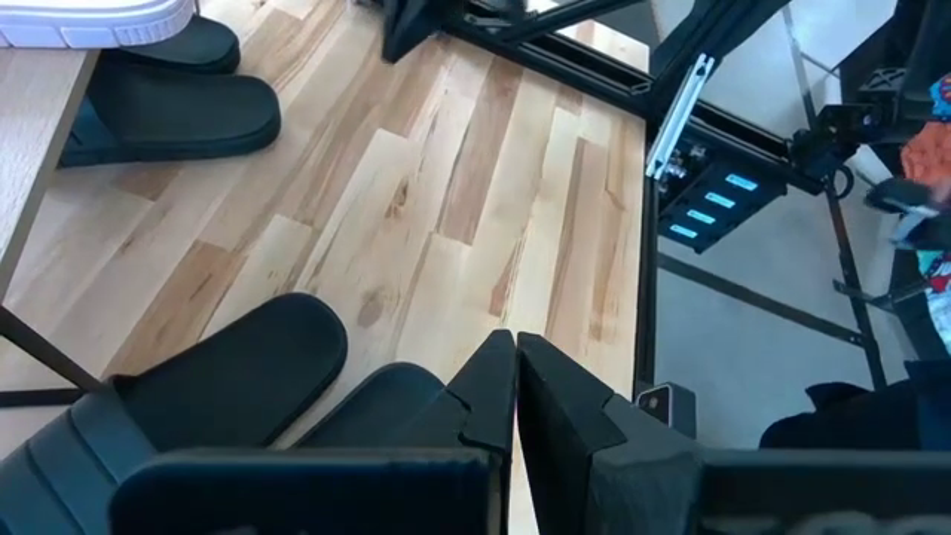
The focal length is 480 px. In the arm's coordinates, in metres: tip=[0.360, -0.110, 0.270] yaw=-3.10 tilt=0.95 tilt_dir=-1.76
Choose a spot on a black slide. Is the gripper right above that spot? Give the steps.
Black slide: pixel (159, 113)
Where the gripper would land: (373, 503)
Error right in the image ≈ -0.223 m
Error up in the image ≈ 0.294 m
Image right, in the arm's axes = (cos(yaw), sin(yaw)) = (cos(-3.10), sin(-3.10)) = (-0.999, -0.042)
Image up, in the arm's axes = (-sin(yaw), cos(yaw)) = (0.042, -0.999)
Move = error right × image right + error up × image up = -0.223 × (-0.999, -0.042) + 0.294 × (0.042, -0.999) = (0.235, -0.284) m
Goal = tip + move = (0.360, -0.110) + (0.235, -0.284) = (0.595, -0.394) m
Length of the move = √(0.235² + (-0.284)²) = 0.369 m
Lined up (within 0.02 m)? 0.369 ≥ 0.02, so no
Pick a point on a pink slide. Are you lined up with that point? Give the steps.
Pink slide: pixel (40, 23)
Where the gripper would land: (373, 503)
Error right in the image ≈ -0.219 m
Error up in the image ≈ 0.203 m
Image right, in the arm's axes = (cos(yaw), sin(yaw)) = (cos(-3.10), sin(-3.10)) = (-0.999, -0.042)
Image up, in the arm's axes = (-sin(yaw), cos(yaw)) = (0.042, -0.999)
Move = error right × image right + error up × image up = -0.219 × (-0.999, -0.042) + 0.203 × (0.042, -0.999) = (0.227, -0.194) m
Goal = tip + move = (0.360, -0.110) + (0.227, -0.194) = (0.587, -0.304) m
Length of the move = √(0.227² + (-0.194)²) = 0.299 m
Lined up (within 0.02 m)? 0.299 ≥ 0.02, so no
